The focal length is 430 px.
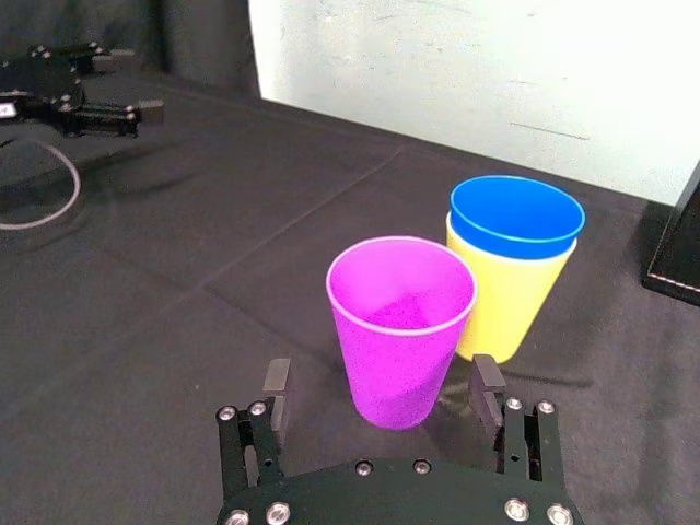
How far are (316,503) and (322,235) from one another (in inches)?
10.32

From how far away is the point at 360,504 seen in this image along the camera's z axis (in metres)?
0.11

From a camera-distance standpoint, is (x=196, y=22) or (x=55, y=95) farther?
(x=196, y=22)

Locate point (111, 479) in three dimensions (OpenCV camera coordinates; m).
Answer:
(-0.112, 0.097, 0.197)

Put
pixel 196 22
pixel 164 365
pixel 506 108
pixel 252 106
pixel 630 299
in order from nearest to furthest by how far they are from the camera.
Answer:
1. pixel 164 365
2. pixel 630 299
3. pixel 252 106
4. pixel 506 108
5. pixel 196 22

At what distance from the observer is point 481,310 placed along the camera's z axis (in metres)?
0.22

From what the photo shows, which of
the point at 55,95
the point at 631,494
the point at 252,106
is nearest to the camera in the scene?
the point at 631,494

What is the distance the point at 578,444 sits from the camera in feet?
0.70

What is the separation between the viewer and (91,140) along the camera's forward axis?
0.52 metres

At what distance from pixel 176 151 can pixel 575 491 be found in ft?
1.60

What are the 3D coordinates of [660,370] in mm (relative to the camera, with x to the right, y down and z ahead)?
(178, 59, 249)

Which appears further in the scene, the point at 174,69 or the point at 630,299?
the point at 174,69

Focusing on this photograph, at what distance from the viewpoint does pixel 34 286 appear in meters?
0.30

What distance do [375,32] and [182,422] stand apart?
0.76 metres

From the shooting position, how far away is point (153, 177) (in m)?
0.44

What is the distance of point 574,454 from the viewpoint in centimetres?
20.8

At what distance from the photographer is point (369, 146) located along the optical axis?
0.51 m

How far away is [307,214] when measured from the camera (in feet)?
1.26

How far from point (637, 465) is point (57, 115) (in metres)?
0.43

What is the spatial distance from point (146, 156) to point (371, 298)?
381 mm

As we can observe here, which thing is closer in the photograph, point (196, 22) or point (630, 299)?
point (630, 299)

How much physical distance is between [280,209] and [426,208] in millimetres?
132

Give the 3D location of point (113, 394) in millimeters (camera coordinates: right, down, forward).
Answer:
(-132, 68, 234)
